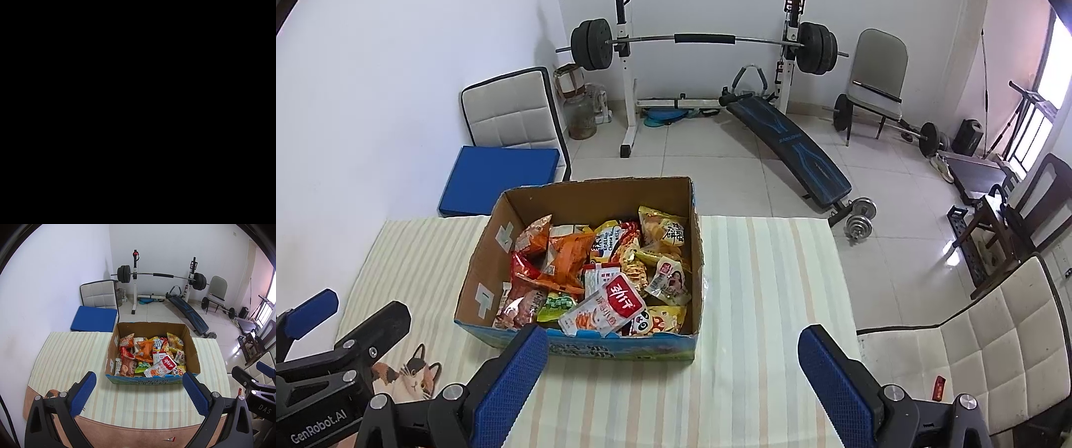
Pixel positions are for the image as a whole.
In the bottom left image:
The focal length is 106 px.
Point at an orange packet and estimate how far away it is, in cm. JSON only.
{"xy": [145, 351], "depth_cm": 45.8}
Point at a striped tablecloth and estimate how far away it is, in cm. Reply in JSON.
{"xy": [69, 355], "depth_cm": 53.9}
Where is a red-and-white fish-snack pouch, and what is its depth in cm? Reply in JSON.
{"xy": [160, 366], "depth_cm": 44.1}
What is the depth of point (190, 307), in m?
1.806
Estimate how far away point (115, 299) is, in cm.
113.2
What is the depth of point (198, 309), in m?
2.106
